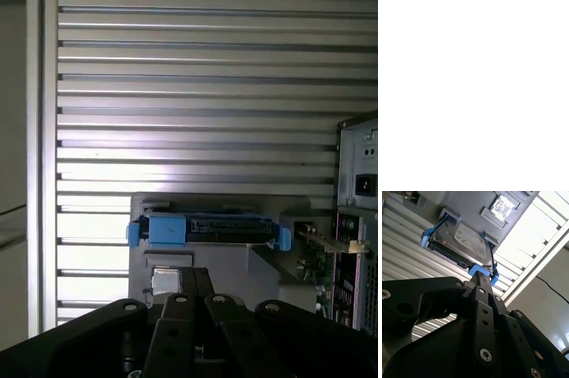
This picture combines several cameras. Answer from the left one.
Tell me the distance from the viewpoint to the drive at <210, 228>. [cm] 22.6 cm.
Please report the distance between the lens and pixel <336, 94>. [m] 0.383 m.
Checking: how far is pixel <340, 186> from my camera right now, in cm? 38.2 cm.
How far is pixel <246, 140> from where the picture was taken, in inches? 14.9 in.
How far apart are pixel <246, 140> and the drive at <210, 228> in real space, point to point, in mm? 184 mm.
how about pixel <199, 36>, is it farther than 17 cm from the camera Yes.
